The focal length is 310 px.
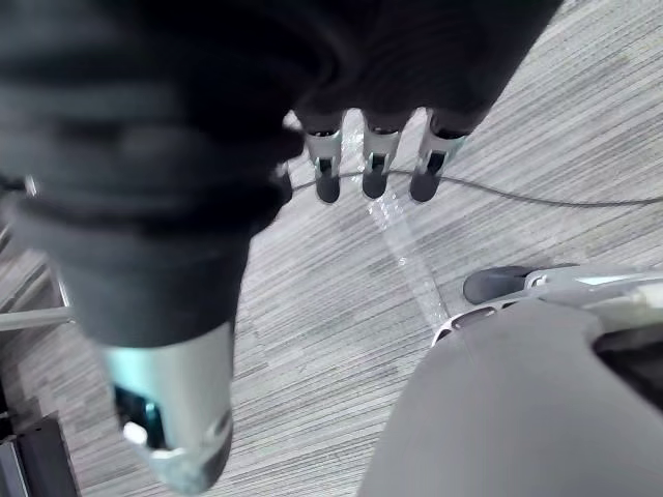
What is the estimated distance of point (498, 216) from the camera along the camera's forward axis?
53.3 centimetres

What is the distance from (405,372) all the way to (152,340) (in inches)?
23.49

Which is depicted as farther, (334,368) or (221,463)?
(334,368)

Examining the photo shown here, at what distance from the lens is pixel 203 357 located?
0.068 metres

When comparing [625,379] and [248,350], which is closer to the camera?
[625,379]

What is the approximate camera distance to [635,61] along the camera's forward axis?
0.465 metres

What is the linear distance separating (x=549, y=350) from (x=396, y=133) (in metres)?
0.113

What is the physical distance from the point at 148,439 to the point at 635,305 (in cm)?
19.4

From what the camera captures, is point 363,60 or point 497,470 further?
point 497,470

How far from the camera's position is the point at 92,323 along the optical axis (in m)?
0.060

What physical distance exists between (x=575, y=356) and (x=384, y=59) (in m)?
0.129

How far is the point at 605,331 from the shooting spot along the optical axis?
0.136m

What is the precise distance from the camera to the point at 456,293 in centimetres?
56.0

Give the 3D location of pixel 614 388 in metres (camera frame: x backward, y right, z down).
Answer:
(-0.101, 0.095, 0.042)

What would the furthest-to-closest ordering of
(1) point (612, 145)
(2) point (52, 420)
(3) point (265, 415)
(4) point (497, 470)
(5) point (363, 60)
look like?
(2) point (52, 420) > (3) point (265, 415) > (1) point (612, 145) > (4) point (497, 470) > (5) point (363, 60)

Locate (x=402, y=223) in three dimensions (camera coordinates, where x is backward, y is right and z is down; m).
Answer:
(-0.595, 0.149, -0.071)

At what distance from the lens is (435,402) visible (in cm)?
13.8

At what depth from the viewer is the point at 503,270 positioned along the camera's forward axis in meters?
0.512

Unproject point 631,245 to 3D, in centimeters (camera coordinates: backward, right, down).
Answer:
(-46.9, 46.2, -2.2)

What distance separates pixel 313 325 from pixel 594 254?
1.639ft

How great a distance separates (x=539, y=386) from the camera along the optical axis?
0.113 meters

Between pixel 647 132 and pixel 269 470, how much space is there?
94.2cm

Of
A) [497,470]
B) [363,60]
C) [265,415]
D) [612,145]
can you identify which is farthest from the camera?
[265,415]
